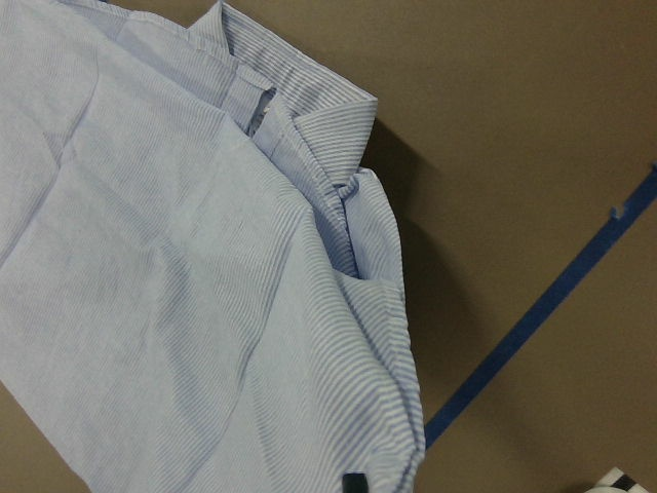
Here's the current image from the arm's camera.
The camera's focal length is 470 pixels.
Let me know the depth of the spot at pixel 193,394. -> About 0.319 m.
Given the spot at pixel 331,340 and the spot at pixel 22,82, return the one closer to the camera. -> The nearer one is the spot at pixel 331,340.
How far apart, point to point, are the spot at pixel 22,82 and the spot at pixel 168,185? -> Looks like 0.185 m.
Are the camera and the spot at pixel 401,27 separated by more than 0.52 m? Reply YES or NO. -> NO
